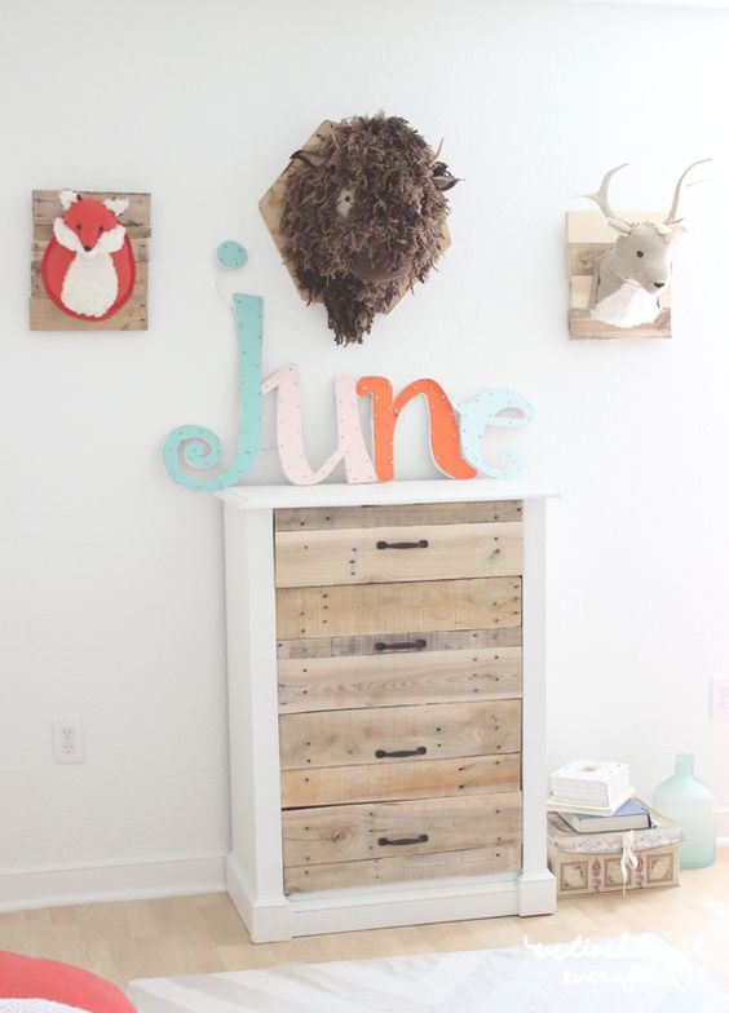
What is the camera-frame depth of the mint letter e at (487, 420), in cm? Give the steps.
Edge pixels: (494, 389), (494, 478)
Actual size across the view ≈ 23.0 cm
Size in the image = 478 - 389 = 89 px
Focal length ≈ 1310 px
Depth = focal length × actual size / size in the image = 1310 × 23.0 / 89 = 338.5 cm
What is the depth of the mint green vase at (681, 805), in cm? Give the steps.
Edge pixels: (671, 774), (711, 865)
Actual size across the view ≈ 25.6 cm
Size in the image = √((711 - 671)² + (865 - 774)²) = 99 px
Depth = focal length × actual size / size in the image = 1310 × 25.6 / 99 = 338.7 cm
